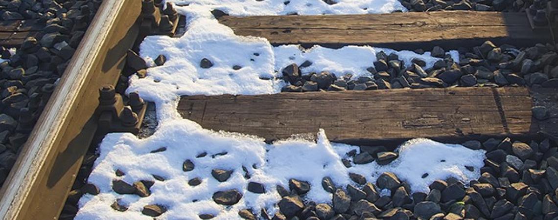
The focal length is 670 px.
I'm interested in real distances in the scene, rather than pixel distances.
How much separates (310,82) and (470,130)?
1.00 metres

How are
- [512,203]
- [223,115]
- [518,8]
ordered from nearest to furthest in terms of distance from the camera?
1. [512,203]
2. [223,115]
3. [518,8]

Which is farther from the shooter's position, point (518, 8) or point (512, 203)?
point (518, 8)

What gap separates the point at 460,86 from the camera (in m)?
4.02

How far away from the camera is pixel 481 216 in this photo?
10.5 feet

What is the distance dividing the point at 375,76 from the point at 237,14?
1.22 m

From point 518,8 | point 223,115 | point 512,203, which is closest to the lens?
point 512,203

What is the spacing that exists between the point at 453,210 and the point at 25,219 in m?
1.99

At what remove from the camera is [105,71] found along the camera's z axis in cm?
403

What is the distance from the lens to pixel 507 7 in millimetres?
4750

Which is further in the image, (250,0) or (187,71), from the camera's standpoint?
(250,0)

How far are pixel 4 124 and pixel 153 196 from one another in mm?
1207

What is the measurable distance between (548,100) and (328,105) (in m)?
1.26

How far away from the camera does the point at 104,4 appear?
442 cm

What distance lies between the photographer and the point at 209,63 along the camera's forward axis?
14.1 ft

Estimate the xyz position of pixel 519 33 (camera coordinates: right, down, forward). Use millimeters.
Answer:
(1579, -501, 4391)

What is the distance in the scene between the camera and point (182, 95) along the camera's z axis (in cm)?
402

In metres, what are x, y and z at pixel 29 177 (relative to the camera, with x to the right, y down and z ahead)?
(-1.16, 0.31, 3.09)

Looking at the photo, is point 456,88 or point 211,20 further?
point 211,20

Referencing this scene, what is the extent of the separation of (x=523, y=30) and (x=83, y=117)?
2.85 metres

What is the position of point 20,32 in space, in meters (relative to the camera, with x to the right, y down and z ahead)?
(-1.87, -0.56, 4.82)

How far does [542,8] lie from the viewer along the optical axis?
176 inches

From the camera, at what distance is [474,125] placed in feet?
12.1
